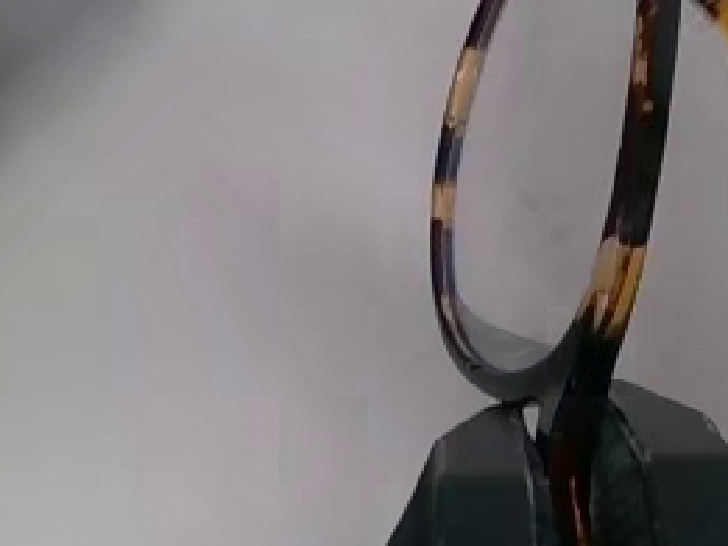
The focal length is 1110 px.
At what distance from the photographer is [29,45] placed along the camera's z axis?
0.213m

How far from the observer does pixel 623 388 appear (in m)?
0.084

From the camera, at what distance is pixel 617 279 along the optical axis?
0.268 feet

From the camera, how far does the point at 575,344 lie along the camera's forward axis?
0.085 meters

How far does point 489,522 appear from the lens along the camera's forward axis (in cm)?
7.0

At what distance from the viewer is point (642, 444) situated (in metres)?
0.075

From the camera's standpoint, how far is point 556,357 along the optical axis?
91mm

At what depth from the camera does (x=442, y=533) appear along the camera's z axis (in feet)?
0.228
